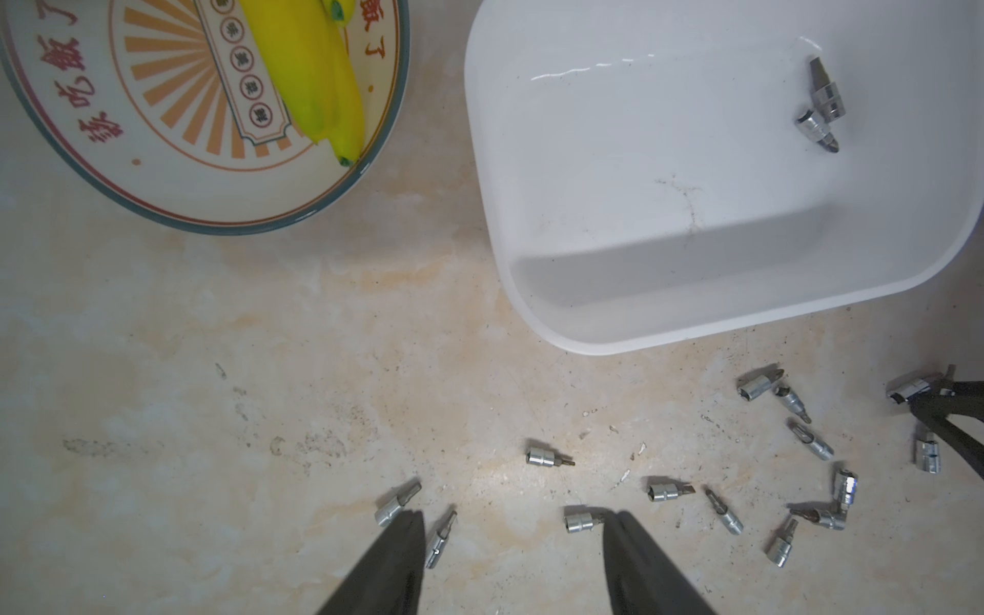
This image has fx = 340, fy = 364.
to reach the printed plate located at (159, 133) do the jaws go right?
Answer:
nope
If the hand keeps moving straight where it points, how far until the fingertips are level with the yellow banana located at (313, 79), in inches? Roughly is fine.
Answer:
4 inches
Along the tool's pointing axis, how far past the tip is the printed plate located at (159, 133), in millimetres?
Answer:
152 millimetres
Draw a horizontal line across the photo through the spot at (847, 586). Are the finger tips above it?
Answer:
yep
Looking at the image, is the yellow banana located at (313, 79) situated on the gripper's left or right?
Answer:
left
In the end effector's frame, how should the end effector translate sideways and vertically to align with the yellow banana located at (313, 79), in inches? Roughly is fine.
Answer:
3 inches to the left; 4 inches up
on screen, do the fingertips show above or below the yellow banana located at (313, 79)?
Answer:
below
